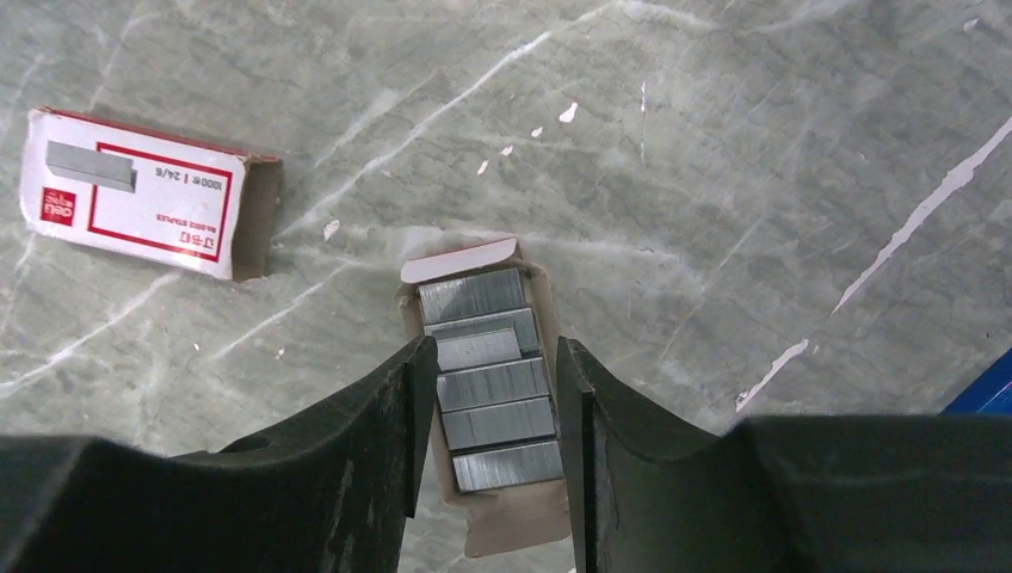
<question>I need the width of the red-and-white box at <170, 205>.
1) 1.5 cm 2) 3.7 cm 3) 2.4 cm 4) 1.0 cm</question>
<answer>2) 3.7 cm</answer>
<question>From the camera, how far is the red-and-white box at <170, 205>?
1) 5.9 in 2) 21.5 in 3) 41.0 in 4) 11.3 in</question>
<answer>1) 5.9 in</answer>
